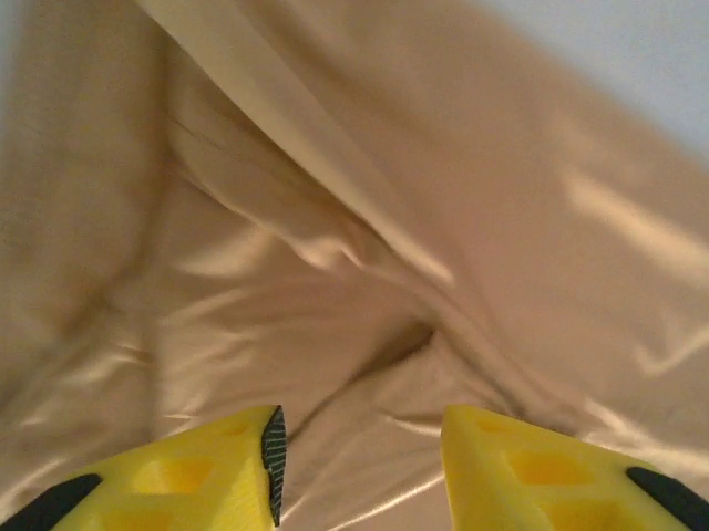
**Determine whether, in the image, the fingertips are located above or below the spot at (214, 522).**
Above.

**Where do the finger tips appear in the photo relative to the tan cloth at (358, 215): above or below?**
Below.

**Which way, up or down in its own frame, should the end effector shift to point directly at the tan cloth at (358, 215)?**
Up.

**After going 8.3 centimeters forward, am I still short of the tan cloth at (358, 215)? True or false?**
False.

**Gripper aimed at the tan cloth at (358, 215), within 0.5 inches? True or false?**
False.

